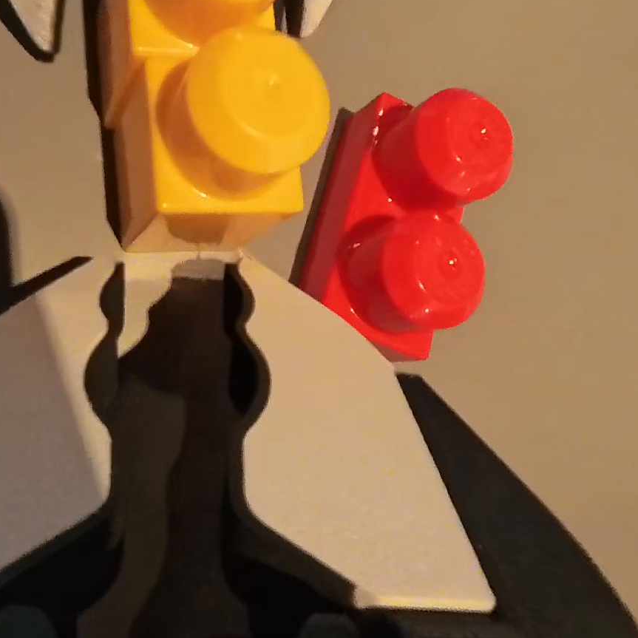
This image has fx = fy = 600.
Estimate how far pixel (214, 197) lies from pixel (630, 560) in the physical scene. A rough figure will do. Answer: 18 centimetres
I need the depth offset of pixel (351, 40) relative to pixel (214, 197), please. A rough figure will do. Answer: 7 centimetres
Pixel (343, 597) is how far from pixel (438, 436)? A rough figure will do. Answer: 3 centimetres
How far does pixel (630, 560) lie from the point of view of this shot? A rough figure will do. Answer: 21 centimetres
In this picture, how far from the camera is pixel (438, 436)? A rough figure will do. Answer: 9 centimetres
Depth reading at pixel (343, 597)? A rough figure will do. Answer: 7 centimetres
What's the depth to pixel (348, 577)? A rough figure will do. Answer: 7 centimetres
